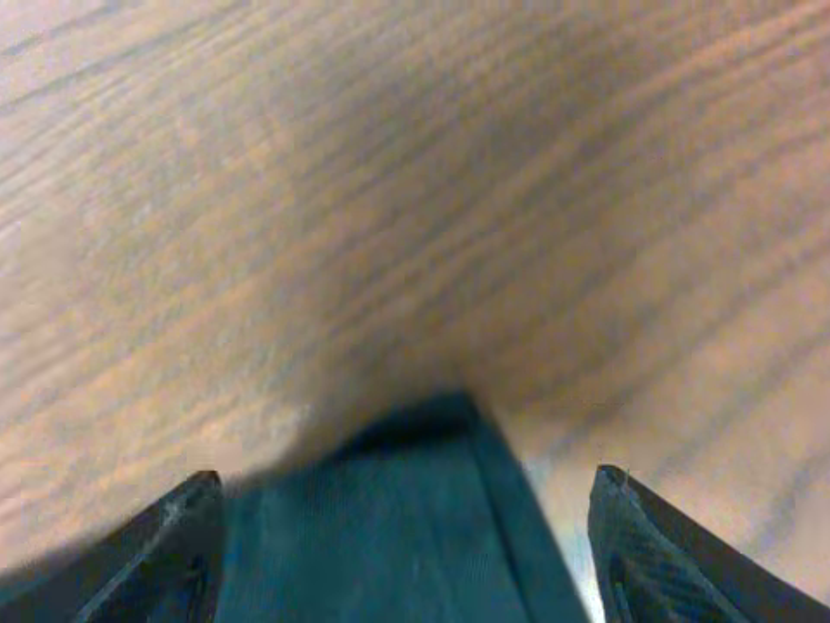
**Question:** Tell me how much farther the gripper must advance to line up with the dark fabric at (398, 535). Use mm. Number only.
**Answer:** 28

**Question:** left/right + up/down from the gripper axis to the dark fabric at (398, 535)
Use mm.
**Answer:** left 1; down 34

